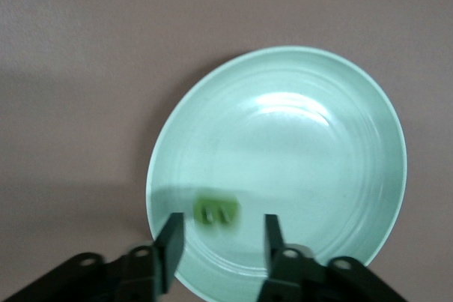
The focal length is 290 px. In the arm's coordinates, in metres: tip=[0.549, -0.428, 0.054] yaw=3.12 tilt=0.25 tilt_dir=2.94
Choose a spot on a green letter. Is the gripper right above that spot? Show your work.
Green letter: at (217, 211)
Spot straight below the gripper: (211, 206)
Error right in the picture ≈ 0.004 m
Error up in the picture ≈ -0.005 m
Picture right, in the arm's axes = (cos(yaw), sin(yaw)) = (cos(3.12), sin(3.12)) = (-1.000, 0.022)
Picture up, in the arm's axes = (-sin(yaw), cos(yaw)) = (-0.022, -1.000)
Move = error right × picture right + error up × picture up = 0.004 × (-1.000, 0.022) + (-0.005) × (-0.022, -1.000) = (-0.004, 0.005) m
Target = tip + move = (0.549, -0.428) + (-0.004, 0.005) = (0.545, -0.423) m
Length of the move = √((-0.004)² + 0.005²) = 0.006 m
Lined up (within 0.02 m)? 0.006 < 0.02, so yes
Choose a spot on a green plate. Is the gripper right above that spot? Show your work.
Green plate: at (351, 169)
Spot straight below the gripper: (211, 206)
Error right in the picture ≈ 0.116 m
Error up in the picture ≈ 0.017 m
Picture right, in the arm's axes = (cos(yaw), sin(yaw)) = (cos(3.12), sin(3.12)) = (-1.000, 0.022)
Picture up, in the arm's axes = (-sin(yaw), cos(yaw)) = (-0.022, -1.000)
Move = error right × picture right + error up × picture up = 0.116 × (-1.000, 0.022) + 0.017 × (-0.022, -1.000) = (-0.116, -0.014) m
Target = tip + move = (0.549, -0.428) + (-0.116, -0.014) = (0.433, -0.442) m
Length of the move = √((-0.116)² + (-0.014)²) = 0.117 m
Lined up (within 0.02 m)? 0.117 ≥ 0.02, so no
